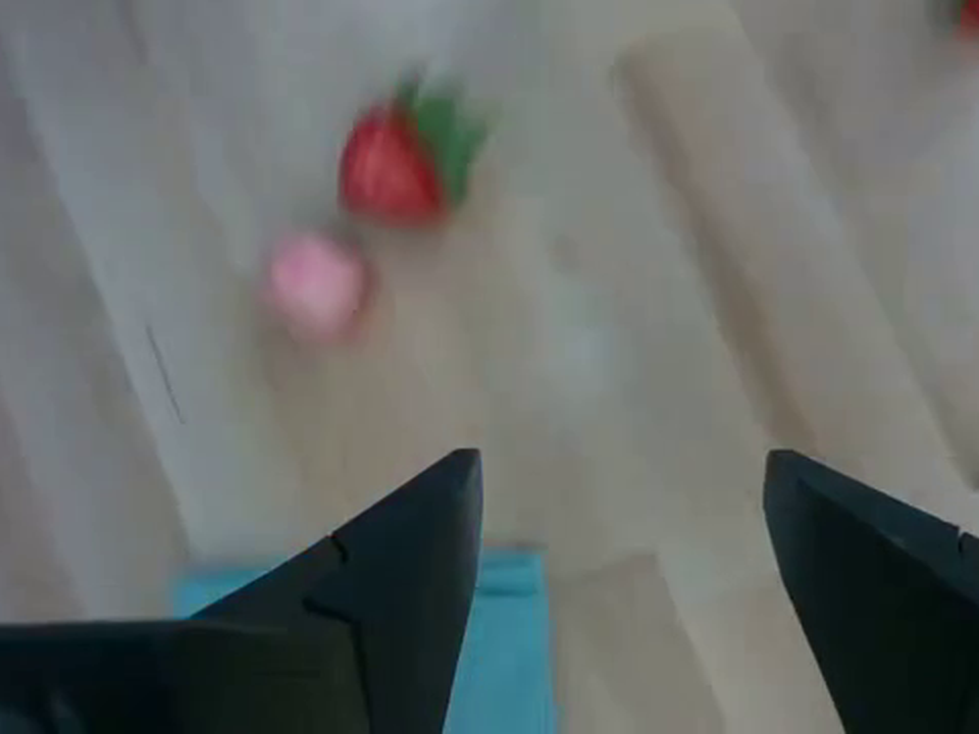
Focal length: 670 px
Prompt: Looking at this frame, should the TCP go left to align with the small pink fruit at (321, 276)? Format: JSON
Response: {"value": true}

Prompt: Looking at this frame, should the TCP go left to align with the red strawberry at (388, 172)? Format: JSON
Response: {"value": true}

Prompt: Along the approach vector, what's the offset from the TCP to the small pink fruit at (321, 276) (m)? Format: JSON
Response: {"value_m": 0.100}

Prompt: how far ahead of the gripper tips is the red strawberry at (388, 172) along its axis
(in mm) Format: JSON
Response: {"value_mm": 96}

